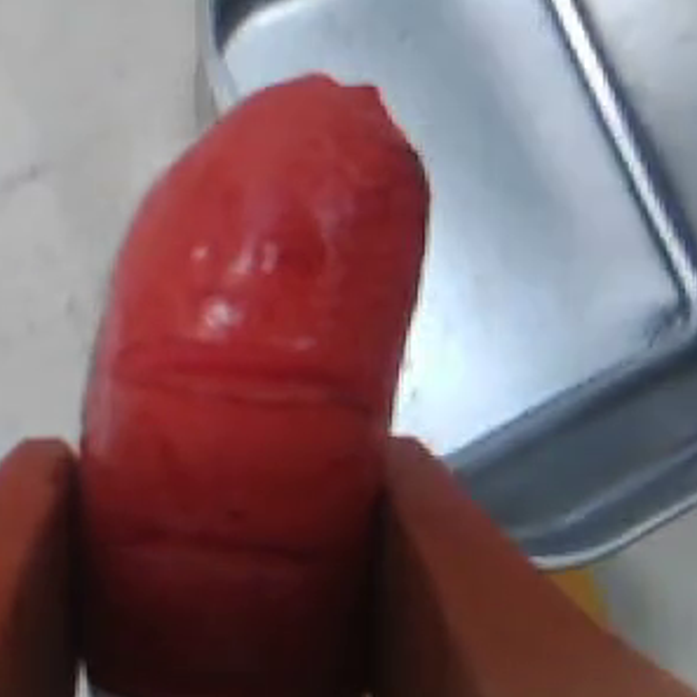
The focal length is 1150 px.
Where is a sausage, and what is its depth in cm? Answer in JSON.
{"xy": [264, 287], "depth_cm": 9.7}
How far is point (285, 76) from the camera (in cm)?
28.7
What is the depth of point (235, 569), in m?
0.096
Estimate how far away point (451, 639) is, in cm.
8.1
